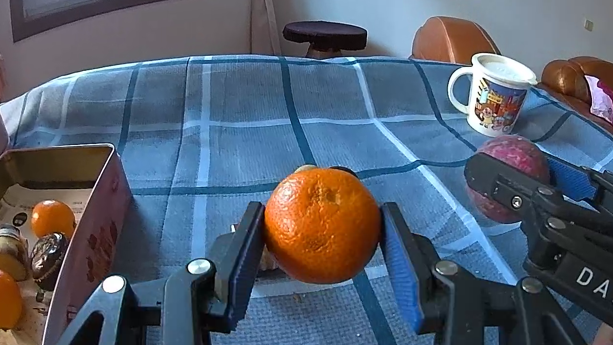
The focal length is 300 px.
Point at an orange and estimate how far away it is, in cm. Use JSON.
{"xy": [323, 221], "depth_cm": 9.9}
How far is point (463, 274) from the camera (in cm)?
7.2
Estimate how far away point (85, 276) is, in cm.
11.8
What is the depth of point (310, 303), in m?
0.161
